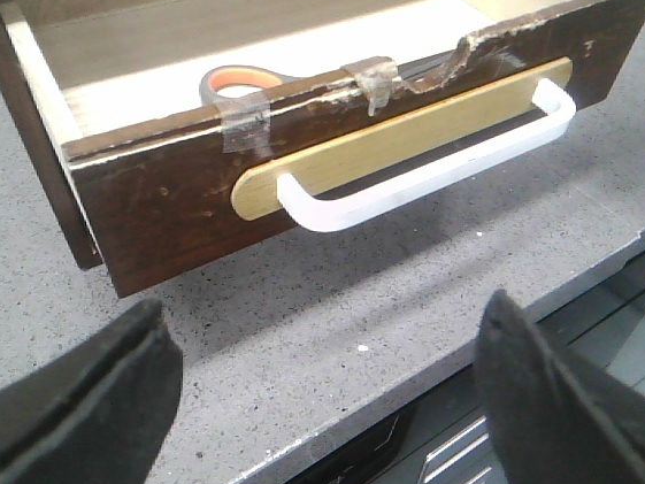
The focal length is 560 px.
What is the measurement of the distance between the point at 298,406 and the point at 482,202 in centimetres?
22.1

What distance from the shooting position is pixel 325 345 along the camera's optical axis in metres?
0.361

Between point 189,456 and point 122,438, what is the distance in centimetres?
24.2

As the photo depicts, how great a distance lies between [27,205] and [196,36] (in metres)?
0.190

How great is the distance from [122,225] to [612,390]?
0.184 m

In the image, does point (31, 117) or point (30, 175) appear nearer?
point (31, 117)

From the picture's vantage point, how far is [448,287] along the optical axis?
39.2 cm

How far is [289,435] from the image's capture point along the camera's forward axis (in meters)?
0.325

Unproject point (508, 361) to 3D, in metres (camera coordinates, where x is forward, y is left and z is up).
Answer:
(0.100, -0.033, -0.021)

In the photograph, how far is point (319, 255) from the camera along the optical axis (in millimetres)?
409

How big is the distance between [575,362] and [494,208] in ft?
1.216

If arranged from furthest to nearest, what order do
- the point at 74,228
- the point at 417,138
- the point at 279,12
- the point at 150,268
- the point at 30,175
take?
the point at 30,175 > the point at 279,12 > the point at 74,228 > the point at 417,138 > the point at 150,268

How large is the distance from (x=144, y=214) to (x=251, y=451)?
0.161 meters

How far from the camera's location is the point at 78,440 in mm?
80

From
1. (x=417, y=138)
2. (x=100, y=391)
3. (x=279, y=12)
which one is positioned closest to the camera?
(x=100, y=391)

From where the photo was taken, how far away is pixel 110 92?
335 mm

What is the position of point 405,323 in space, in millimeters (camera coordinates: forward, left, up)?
(373, -54, -53)

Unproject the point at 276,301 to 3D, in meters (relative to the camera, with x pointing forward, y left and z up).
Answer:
(0.382, 0.031, -0.040)

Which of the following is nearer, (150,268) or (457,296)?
(150,268)

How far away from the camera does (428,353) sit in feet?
1.176

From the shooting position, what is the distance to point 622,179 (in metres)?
0.465

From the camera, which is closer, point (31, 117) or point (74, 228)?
point (31, 117)

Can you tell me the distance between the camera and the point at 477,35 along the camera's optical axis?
25.3cm
